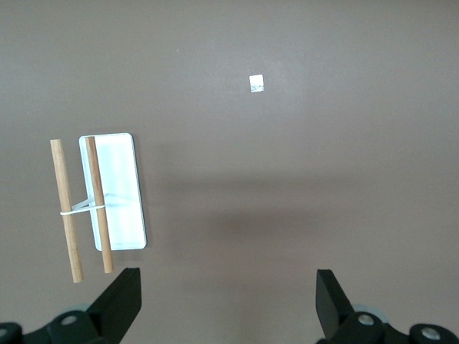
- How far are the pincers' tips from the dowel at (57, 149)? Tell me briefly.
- The distance separating the dowel at (57, 149) from the fingertips is 0.425 m.
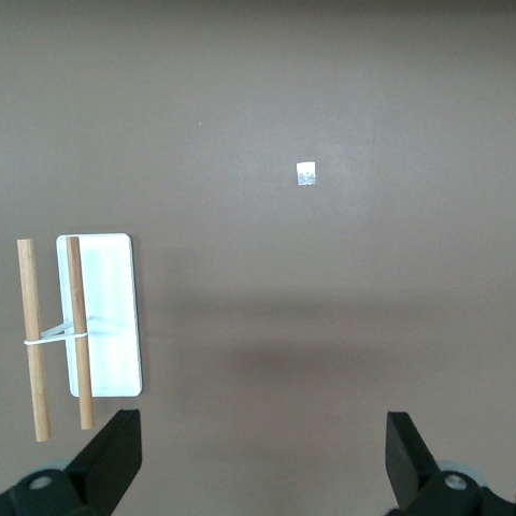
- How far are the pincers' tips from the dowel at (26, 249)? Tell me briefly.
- The distance separating the dowel at (26, 249) from the fingertips is 0.425 m.
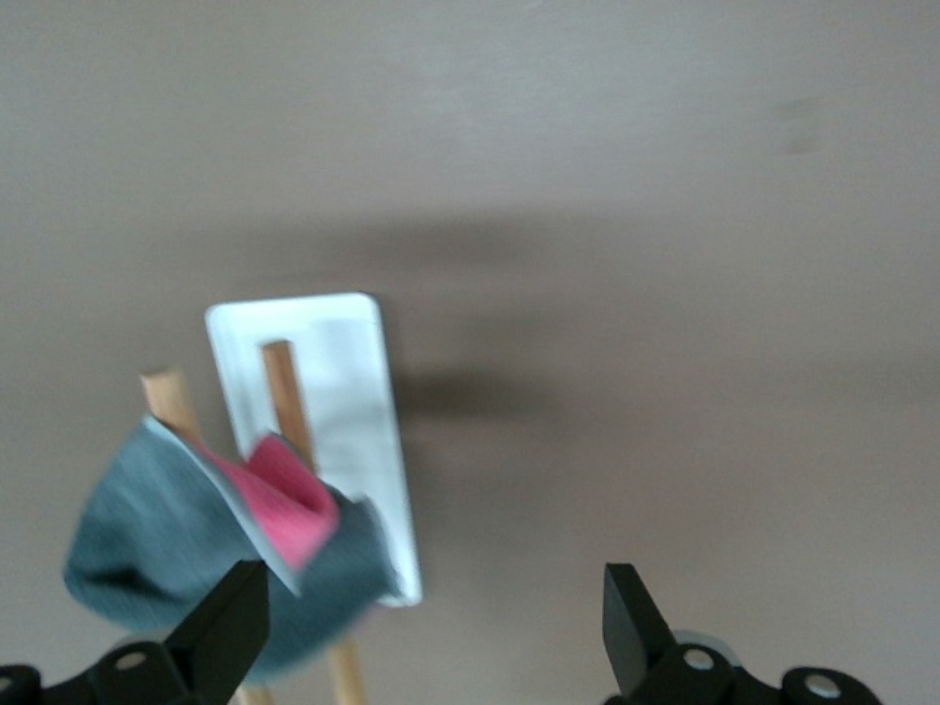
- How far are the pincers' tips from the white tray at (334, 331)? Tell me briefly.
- The distance separating the white tray at (334, 331) from the fingertips is 0.227 m.
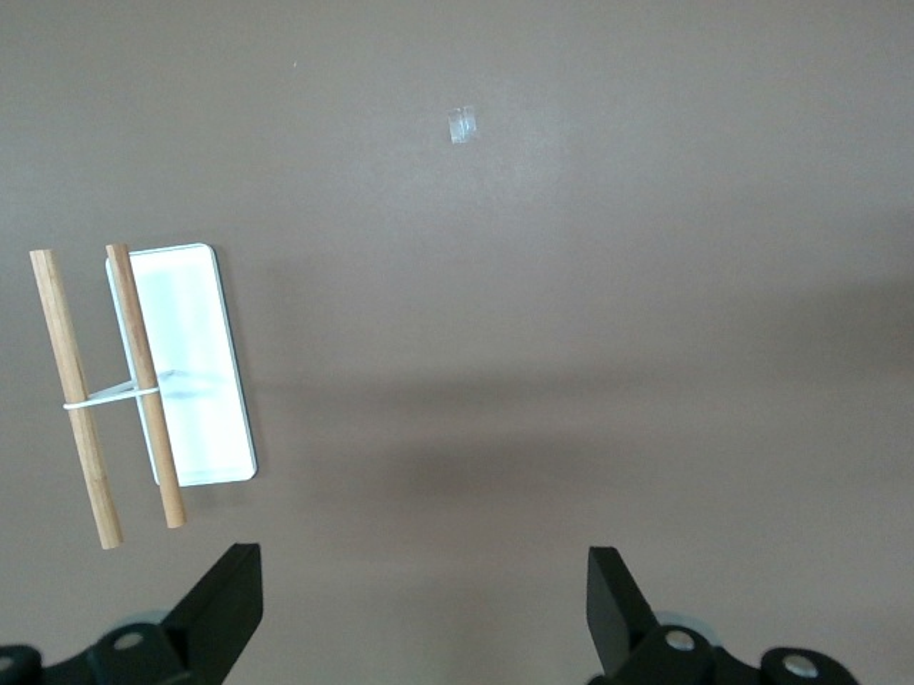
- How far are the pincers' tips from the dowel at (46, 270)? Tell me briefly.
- The distance separating the dowel at (46, 270) from the fingertips is 0.403 m.
